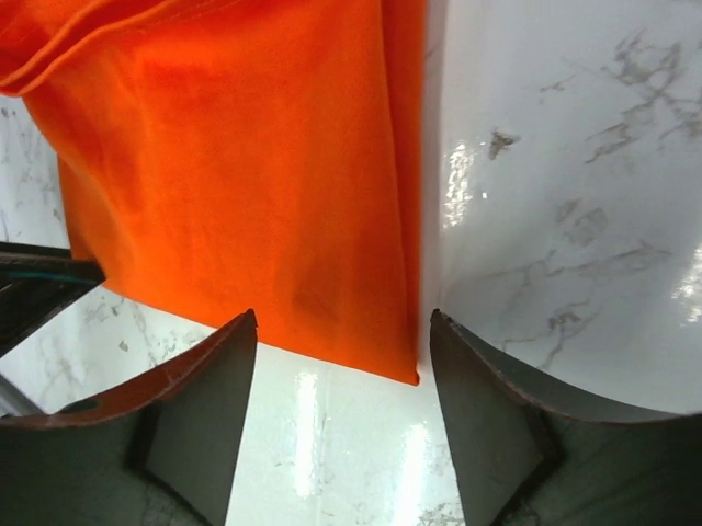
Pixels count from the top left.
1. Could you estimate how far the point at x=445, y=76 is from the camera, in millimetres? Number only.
131
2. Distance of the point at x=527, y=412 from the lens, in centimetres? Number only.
7.2
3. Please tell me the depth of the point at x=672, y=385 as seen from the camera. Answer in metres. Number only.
0.117
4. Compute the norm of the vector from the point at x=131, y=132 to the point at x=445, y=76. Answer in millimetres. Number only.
142
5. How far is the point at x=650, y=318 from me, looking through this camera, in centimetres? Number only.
11.6
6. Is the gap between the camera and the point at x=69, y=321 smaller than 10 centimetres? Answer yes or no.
No
